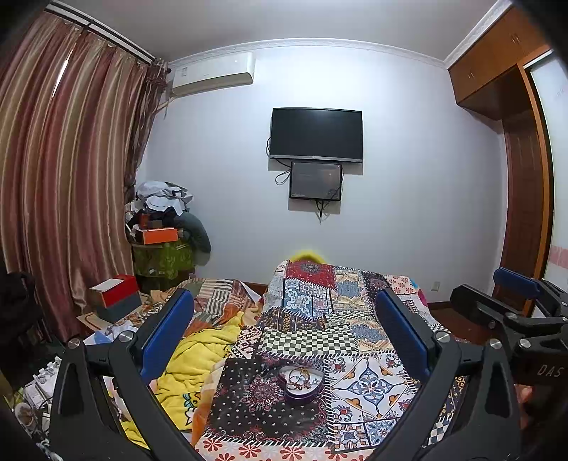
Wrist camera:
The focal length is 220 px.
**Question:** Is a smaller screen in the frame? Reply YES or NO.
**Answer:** YES

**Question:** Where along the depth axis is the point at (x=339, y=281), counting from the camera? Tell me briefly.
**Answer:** About 1.01 m from the camera.

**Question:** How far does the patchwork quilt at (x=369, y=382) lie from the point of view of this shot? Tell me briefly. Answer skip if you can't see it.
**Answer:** Depth: 0.38 m.

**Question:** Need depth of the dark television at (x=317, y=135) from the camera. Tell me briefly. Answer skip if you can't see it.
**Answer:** It's 1.59 m away.

